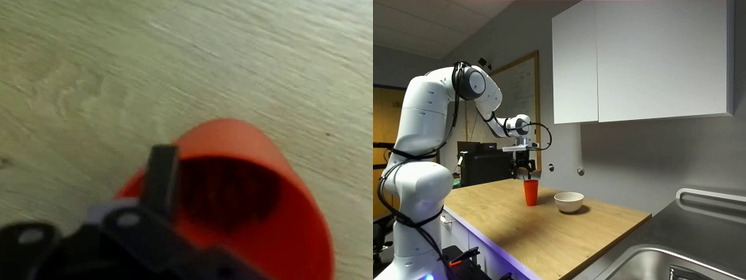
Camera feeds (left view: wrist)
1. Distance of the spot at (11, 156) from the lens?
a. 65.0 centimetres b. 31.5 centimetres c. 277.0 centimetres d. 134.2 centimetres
b
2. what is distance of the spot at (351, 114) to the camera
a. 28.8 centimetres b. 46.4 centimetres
a
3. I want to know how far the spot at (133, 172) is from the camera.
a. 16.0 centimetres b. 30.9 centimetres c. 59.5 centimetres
b
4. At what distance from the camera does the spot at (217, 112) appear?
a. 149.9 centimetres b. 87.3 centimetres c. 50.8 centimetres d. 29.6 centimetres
d
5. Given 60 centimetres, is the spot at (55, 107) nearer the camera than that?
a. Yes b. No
a
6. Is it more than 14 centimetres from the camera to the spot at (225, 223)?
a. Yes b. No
a
